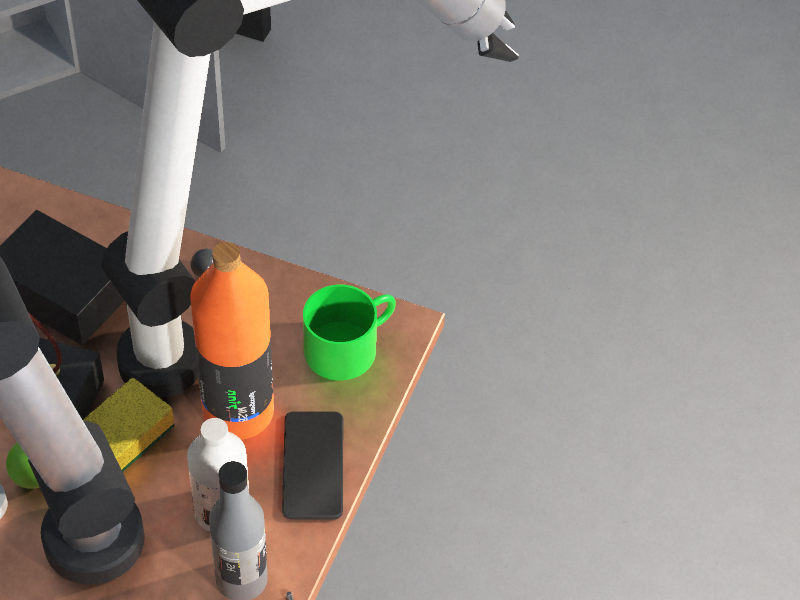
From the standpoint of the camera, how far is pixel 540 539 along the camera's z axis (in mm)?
2990

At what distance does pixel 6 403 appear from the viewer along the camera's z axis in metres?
1.759

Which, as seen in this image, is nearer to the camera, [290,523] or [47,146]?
[290,523]

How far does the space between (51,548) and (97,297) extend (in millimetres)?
343

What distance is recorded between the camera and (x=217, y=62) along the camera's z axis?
10.807 feet

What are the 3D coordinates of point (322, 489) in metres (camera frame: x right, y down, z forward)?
(-0.092, 0.226, 2.129)

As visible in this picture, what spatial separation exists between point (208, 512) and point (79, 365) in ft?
0.835

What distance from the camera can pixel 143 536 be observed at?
2077 mm

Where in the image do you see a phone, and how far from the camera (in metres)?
(313, 465), 2.149 metres

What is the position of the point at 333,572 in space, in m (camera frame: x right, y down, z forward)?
(-0.109, 0.448, 2.941)

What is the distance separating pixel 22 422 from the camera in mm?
1793

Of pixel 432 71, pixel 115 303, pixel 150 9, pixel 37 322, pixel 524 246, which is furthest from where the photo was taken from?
pixel 432 71

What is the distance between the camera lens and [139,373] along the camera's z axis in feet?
7.183

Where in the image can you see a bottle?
[233,343]

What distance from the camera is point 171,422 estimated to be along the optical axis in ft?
7.129

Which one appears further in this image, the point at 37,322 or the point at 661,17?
the point at 661,17

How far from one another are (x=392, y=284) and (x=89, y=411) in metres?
1.179

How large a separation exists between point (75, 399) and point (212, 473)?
235mm

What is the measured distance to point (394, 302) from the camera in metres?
2.247
